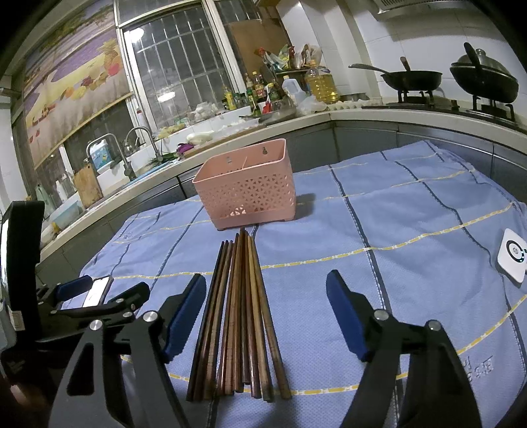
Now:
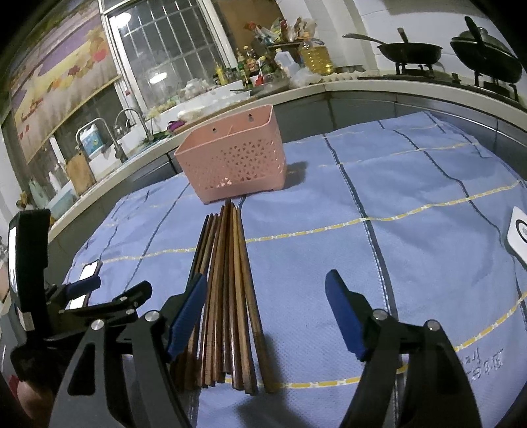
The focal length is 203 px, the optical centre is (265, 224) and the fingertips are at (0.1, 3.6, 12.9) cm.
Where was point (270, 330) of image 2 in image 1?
[285, 344]
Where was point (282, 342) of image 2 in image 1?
[296, 355]
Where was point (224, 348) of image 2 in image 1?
[243, 361]
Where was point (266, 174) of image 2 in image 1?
[279, 206]
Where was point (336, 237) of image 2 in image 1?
[342, 265]
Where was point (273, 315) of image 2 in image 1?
[287, 332]
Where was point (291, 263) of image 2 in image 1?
[302, 288]
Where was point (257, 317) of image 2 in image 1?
[272, 333]
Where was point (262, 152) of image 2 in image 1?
[276, 186]
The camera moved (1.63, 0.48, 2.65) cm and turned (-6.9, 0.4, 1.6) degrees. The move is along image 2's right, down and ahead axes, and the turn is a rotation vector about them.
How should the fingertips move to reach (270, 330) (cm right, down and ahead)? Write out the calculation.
Match in image 1: (285, 344)
Lens distortion: too large to triangulate
Estimated depth ≈ 15.4 cm
Right of the camera ≈ 0.4 cm
Down from the camera ≈ 8.8 cm
From the fingertips = (right, down, depth) − fingertips = (0.4, 8.8, 15.4) − (0.1, 3.6, 12.9) = (0.3, 5.2, 2.5) cm
Between the fingers? no
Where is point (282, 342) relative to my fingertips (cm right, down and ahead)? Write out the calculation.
Match in image 1: (296, 355)
Lens distortion: too large to triangulate
Estimated depth ≈ 14.3 cm
Right of the camera ≈ 1.4 cm
Down from the camera ≈ 9.5 cm
From the fingertips = (right, down, depth) − fingertips = (1.4, 9.5, 14.3) − (0.1, 3.6, 12.9) = (1.3, 5.9, 1.4) cm
Between the fingers? no
